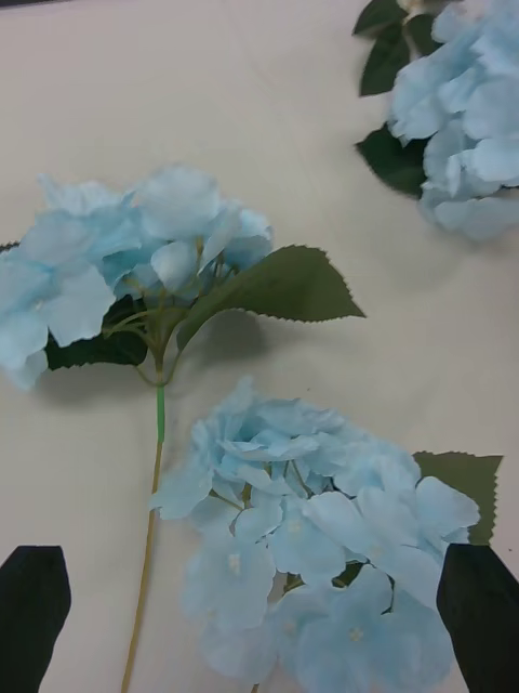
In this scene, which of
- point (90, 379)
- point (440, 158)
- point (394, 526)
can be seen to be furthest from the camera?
point (440, 158)

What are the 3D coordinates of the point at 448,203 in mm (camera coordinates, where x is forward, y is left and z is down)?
(315, -143, -108)

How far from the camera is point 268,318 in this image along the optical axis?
28.7 cm

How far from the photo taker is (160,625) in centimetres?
23.8

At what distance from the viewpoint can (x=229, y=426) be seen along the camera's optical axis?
0.233 metres

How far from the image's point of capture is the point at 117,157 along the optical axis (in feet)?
0.928

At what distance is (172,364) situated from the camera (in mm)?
266

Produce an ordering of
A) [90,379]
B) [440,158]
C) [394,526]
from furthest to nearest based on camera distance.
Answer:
[440,158], [90,379], [394,526]

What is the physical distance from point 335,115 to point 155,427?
0.899ft

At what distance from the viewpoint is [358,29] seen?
354mm

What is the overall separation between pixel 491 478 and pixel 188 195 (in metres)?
0.208

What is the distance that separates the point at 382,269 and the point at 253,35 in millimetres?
210

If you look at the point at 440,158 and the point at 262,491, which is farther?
the point at 440,158

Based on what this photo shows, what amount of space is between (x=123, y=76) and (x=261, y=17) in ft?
0.415

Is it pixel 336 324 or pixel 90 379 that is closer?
pixel 90 379

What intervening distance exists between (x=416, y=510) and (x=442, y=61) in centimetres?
30.3

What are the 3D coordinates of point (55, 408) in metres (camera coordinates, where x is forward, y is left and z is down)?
(0.246, 0.117, 0.036)

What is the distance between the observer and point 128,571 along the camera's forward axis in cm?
23.9

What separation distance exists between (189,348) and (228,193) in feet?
0.376

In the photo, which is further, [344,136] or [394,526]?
[344,136]

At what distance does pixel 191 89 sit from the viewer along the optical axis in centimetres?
30.6

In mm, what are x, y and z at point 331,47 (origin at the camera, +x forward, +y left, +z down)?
(346, -61, -247)

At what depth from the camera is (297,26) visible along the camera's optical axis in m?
0.341
